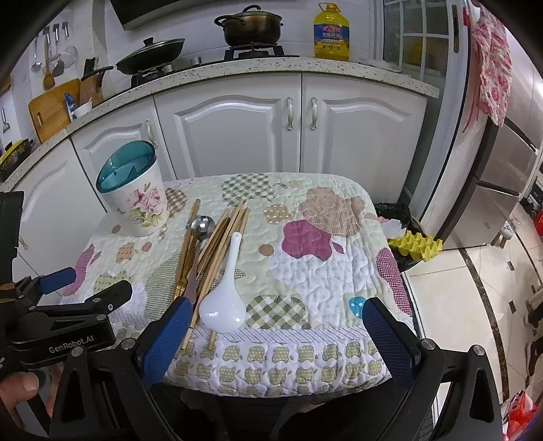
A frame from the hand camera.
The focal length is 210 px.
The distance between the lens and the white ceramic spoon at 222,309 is 22.7 centimetres.
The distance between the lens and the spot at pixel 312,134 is 59.3 centimetres.
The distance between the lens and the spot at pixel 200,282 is 26.3 centimetres.
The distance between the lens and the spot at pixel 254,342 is 21.1 centimetres.
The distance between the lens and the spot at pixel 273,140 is 60.8 centimetres.
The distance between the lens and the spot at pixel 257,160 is 66.3 centimetres.
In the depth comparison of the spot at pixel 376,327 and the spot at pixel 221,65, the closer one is the spot at pixel 376,327.
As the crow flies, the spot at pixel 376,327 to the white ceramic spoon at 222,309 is 17.8 centimetres.
